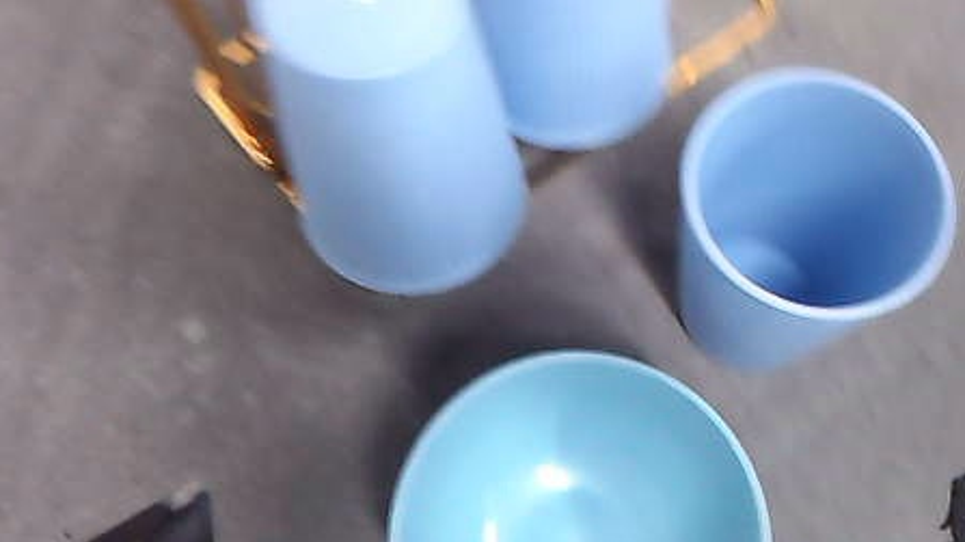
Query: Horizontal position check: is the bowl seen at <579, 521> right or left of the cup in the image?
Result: Left.
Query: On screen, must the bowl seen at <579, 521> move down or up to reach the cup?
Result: Up.
